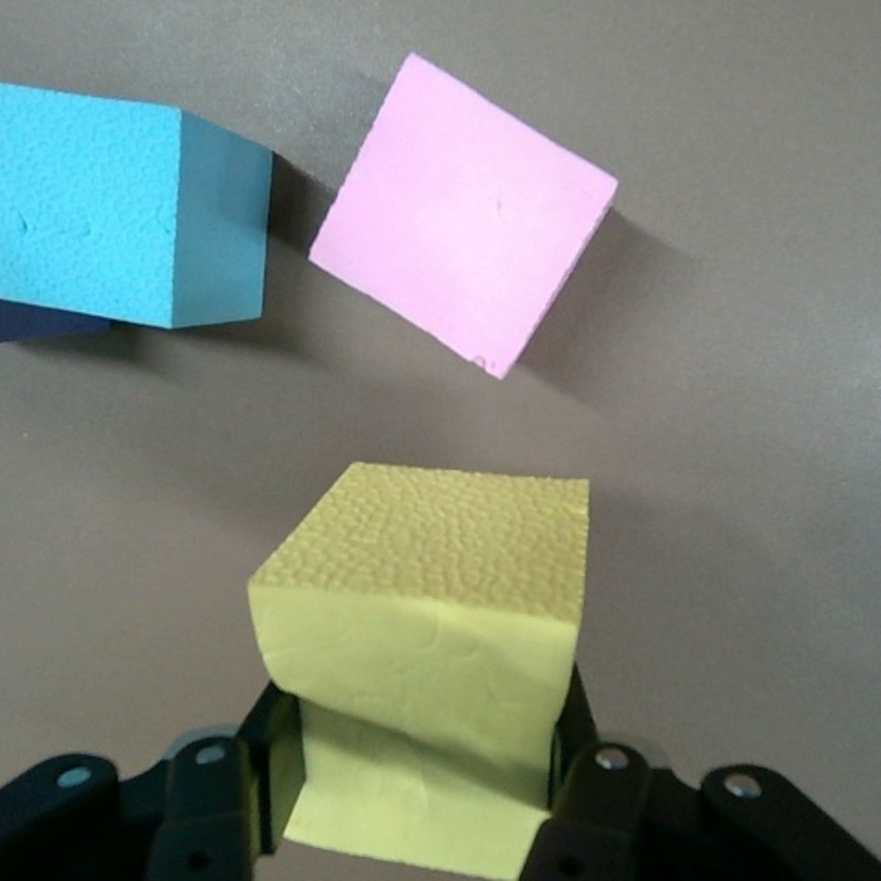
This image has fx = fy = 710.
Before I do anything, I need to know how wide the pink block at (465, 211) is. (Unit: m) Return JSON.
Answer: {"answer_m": 0.064}
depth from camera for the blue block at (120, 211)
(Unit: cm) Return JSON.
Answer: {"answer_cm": 19.7}
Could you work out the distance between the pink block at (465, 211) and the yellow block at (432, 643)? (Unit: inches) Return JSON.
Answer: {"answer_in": 4.5}
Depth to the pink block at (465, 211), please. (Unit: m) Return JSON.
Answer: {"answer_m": 0.187}
